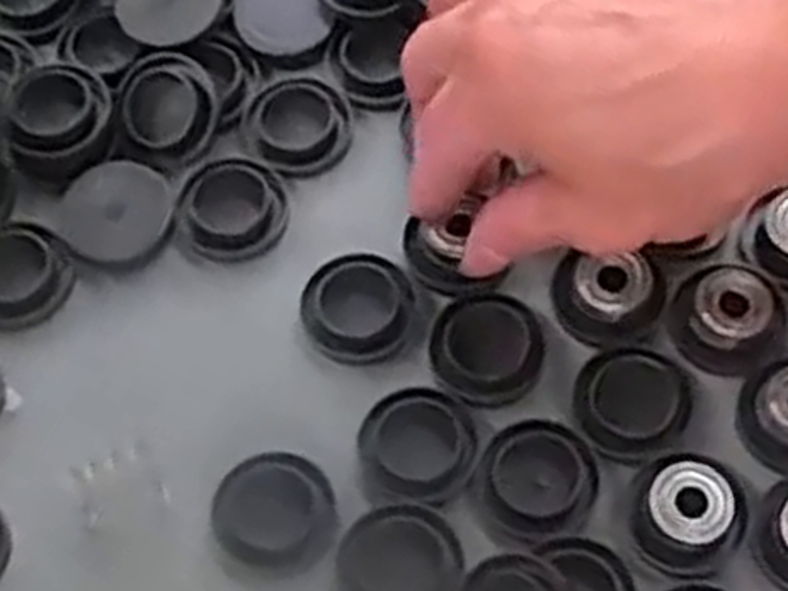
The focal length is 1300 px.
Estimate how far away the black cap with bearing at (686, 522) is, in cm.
33.8
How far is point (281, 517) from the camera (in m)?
0.34
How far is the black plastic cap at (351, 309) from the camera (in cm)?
37.2
